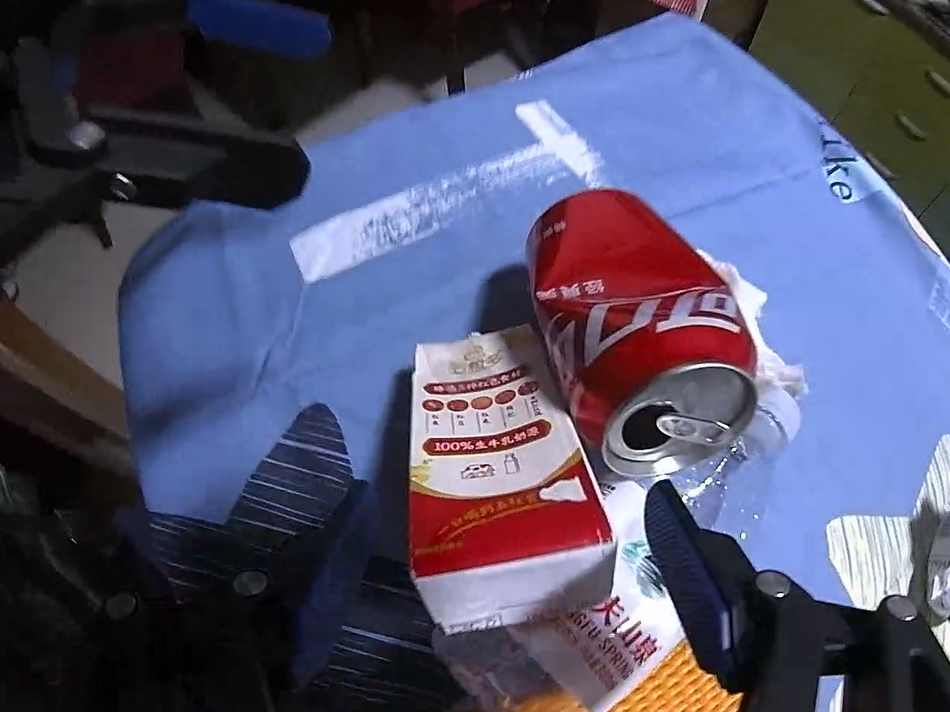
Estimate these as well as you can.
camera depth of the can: 14 centimetres
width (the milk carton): 5 centimetres
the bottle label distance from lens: 13 centimetres
